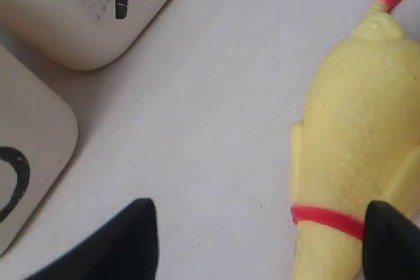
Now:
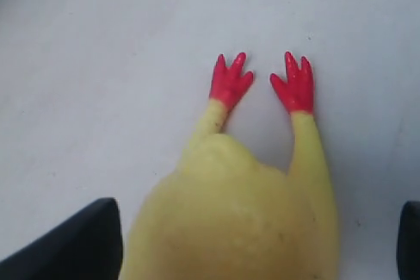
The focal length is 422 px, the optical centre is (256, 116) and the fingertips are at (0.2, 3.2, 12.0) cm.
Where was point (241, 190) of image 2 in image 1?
[391, 48]
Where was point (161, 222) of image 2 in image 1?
[336, 61]
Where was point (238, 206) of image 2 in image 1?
[389, 56]
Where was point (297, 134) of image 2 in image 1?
out of view
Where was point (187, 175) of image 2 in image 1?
[355, 37]
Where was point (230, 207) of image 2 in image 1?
[383, 56]
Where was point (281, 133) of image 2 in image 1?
out of view
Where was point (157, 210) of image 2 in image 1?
[335, 55]
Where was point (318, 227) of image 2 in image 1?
out of view
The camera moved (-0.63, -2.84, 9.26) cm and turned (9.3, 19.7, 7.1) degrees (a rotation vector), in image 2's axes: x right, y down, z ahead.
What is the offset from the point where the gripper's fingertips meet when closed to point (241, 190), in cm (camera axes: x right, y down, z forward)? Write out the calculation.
Match in image 1: (391, 48)
Lens distortion: small
Corrected for the turn = (391, 48) rotated by (-9.3, -19.7, -7.1) degrees = (236, 113)
Shift in y = 113 - 190 = -77 px
Pixels from centre = 113 - 116 = -3 px
Depth = (focal length × move down - pixels from centre × move ahead) / shift = (422 × (-2.84) - (-3) × 9.26) / (-77) = (-1198.48 - (-27.78)) / (-77) = -1170.7 / (-77) = 15.2 cm
Right of the camera = (x - centre x) × depth / focal length = (241 - 256) × 15.2 / 422 = -0.5 cm
Down from the camera = (y - centre y) × depth / focal length = (190 - 116) × 15.2 / 422 = 2.7 cm
Offset = (right, down, depth) - fingertips = (-0.5, 2.7, 15.2) - (0.2, 3.2, 12.0) = (-0.7, -0.5, 3.2) cm
Is that point where the fingertips would close? no
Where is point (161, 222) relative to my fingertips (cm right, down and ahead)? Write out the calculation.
Match in image 1: (336, 61)
Lens distortion: small
Corrected for the turn = (336, 61) rotated by (-9.3, -19.7, -7.1) degrees = (186, 130)
Shift in y = 130 - 222 = -92 px
Pixels from centre = 130 - 116 = 14 px
Depth = (focal length × move down - pixels from centre × move ahead) / shift = (422 × (-2.84) - 14 × 9.26) / (-92) = (-1198.48 - 129.64) / (-92) = -1328.12 / (-92) = 14.4 cm
Right of the camera = (x - centre x) × depth / focal length = (161 - 256) × 14.4 / 422 = -3.2 cm
Down from the camera = (y - centre y) × depth / focal length = (222 - 116) × 14.4 / 422 = 3.6 cm
Offset = (right, down, depth) - fingertips = (-3.2, 3.6, 14.4) - (0.2, 3.2, 12.0) = (-3.4, 0.4, 2.4) cm
Is that point where the fingertips would close? no
